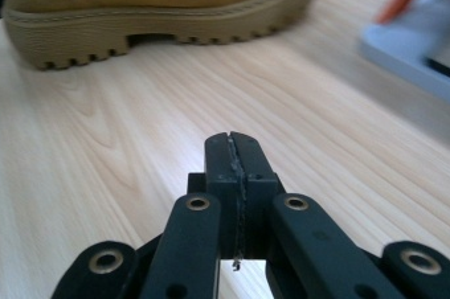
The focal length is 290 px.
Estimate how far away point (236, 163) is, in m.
0.082
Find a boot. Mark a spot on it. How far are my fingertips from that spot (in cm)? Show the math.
Where the fingertips would meet: at (227, 156), depth ~ 11.2 cm
Boot: at (72, 19), depth ~ 22.7 cm
Ahead = object depth - fingertip depth = 22.7 - 11.2 = 11.5 cm
Right of the fingertips ~ -11.4 cm
Down from the fingertips ~ -10.2 cm
Distance = sqrt(ahead**2 + right**2 + down**2) = sqrt(11.5**2 + (-11.4)**2 + (-10.2)**2) = 19.1 cm
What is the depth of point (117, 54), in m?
0.264
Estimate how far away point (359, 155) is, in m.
0.176
